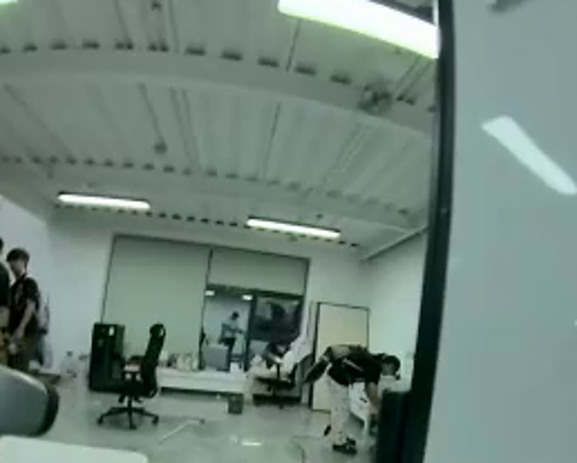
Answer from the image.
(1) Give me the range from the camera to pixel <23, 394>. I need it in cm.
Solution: The range from the camera to pixel <23, 394> is 10.7 cm.
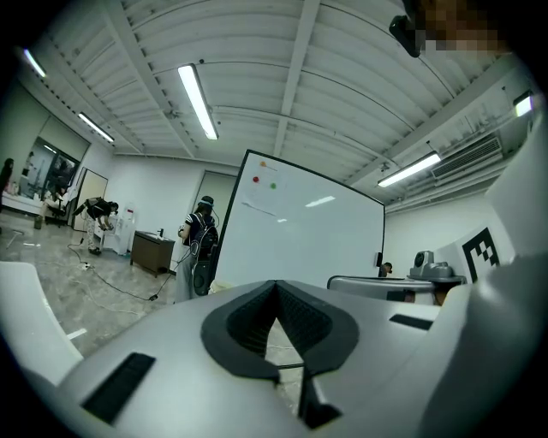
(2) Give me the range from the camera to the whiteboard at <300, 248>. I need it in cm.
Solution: The range from the camera to the whiteboard at <300, 248> is 69.7 cm.
